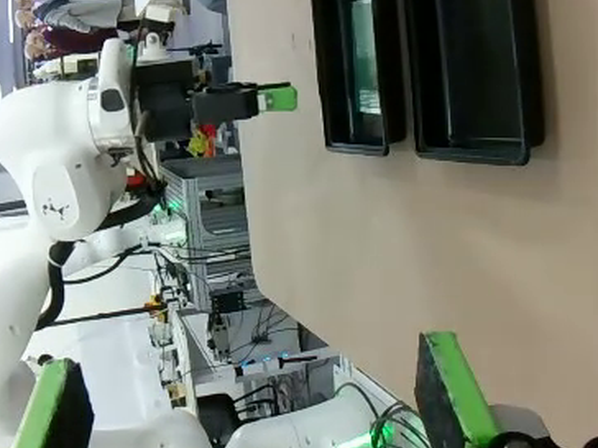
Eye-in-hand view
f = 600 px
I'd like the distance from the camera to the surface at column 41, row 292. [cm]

Approx. 67.9 centimetres

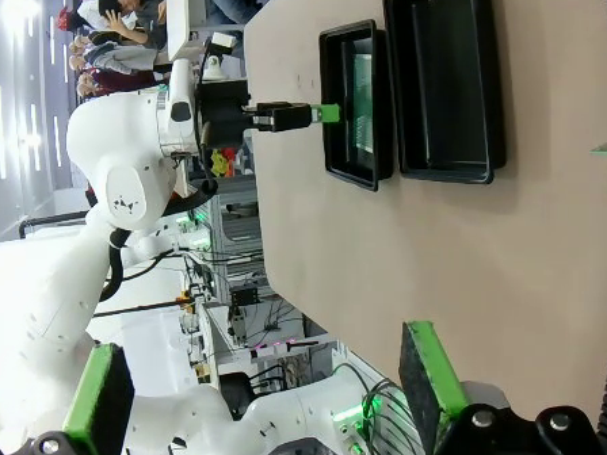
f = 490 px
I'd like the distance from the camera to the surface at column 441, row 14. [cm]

Approx. 42.5 centimetres

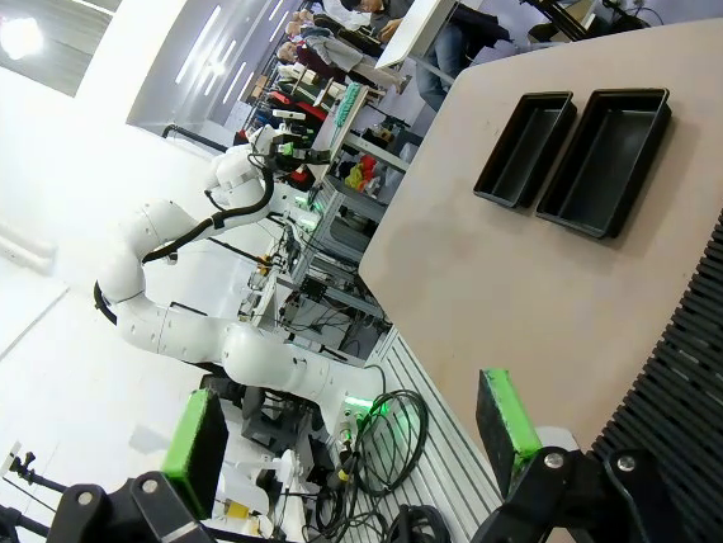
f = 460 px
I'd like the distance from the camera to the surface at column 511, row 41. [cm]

Approx. 265.1 centimetres

